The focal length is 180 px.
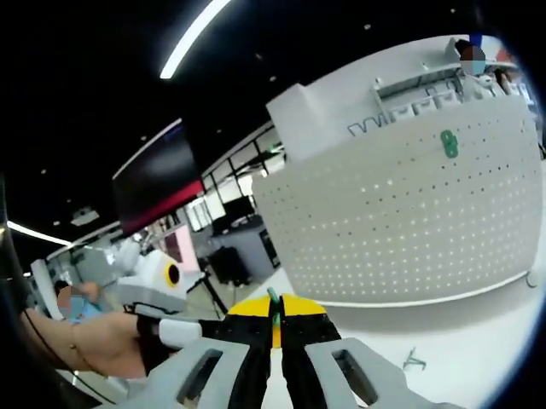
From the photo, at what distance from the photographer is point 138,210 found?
682 millimetres

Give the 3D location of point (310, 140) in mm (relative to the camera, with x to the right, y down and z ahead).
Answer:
(519, -1086, 2602)

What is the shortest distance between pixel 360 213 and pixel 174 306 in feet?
1.058

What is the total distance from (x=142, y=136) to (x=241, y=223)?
2.182m

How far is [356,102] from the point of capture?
7.090 ft

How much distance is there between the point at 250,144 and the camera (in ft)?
13.756

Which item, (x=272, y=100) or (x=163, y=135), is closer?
(x=163, y=135)

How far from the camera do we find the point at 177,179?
2.069 feet

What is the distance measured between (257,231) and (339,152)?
7.115ft

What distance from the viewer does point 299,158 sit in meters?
2.772

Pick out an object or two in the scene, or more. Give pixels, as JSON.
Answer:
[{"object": "thin green hook assembly", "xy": [276, 314]}, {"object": "small green hook", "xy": [448, 143]}]

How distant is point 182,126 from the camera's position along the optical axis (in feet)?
1.968

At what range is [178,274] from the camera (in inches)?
6.77

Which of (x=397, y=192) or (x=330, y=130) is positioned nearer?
(x=397, y=192)

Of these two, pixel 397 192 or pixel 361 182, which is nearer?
pixel 397 192

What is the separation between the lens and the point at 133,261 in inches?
5.55

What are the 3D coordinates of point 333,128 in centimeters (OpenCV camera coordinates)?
(89.6, -128.3, 250.4)

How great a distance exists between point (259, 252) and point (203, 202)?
11.513 feet
